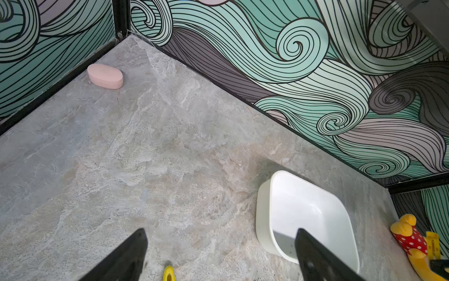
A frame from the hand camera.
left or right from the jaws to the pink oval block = Left.
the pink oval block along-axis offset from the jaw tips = 28 cm.
